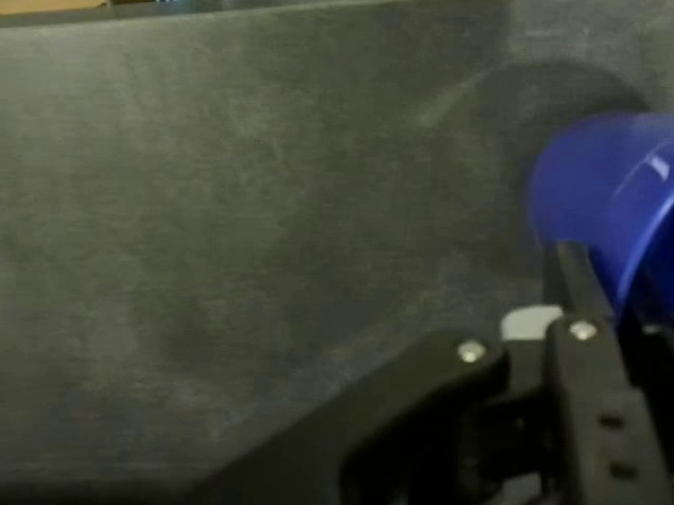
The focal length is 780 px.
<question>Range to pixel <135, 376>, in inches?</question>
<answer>14.8 inches</answer>
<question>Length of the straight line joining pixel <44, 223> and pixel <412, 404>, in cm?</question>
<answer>27.3 centimetres</answer>
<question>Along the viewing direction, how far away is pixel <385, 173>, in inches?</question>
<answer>12.3 inches</answer>
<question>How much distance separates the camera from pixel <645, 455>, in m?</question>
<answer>0.087 metres</answer>
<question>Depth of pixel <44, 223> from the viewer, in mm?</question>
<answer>344 millimetres</answer>
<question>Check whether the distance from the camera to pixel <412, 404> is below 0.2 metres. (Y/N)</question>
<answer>Y</answer>
